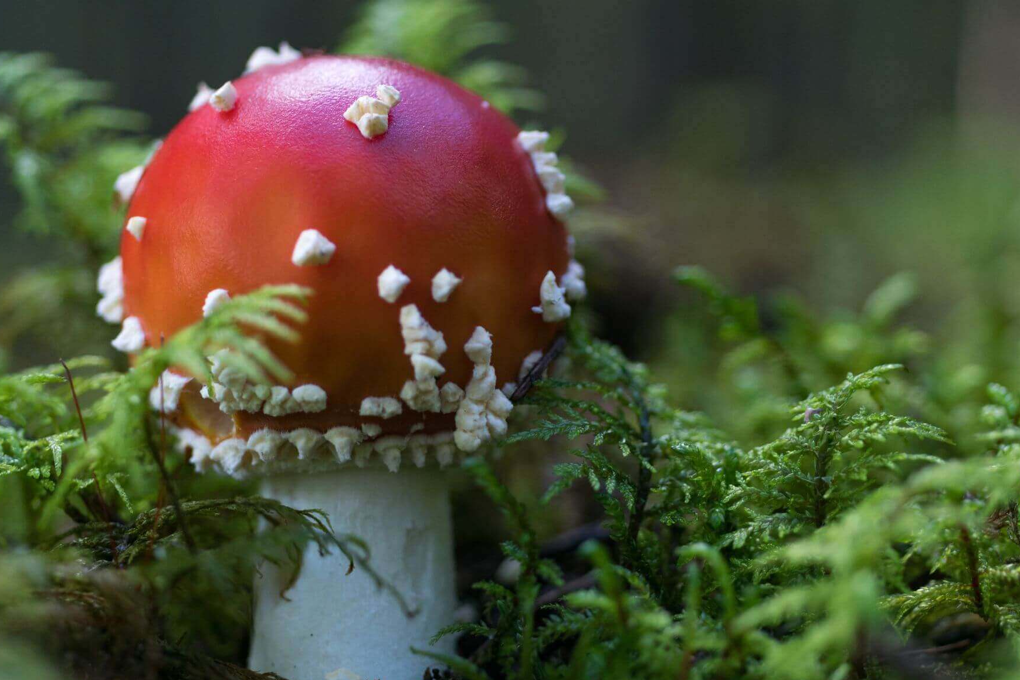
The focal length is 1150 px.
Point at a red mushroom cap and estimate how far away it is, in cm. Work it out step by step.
Location: (369, 223)
Edge pixels: (132, 199), (568, 258)
Size in pixels = sqrt((568 - 132)^2 + (258 - 199)^2) = 440 px
Real size ≈ 5.4 cm
Depth = focal length * real size / size in pixels = 1150 * 5.4 / 440 = 14.1 cm
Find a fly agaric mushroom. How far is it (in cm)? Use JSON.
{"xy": [373, 330], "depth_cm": 13.8}
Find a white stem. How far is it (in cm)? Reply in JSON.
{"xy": [355, 599], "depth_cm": 15.6}
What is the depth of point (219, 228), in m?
0.139
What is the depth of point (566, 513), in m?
0.211
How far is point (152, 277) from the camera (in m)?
0.146
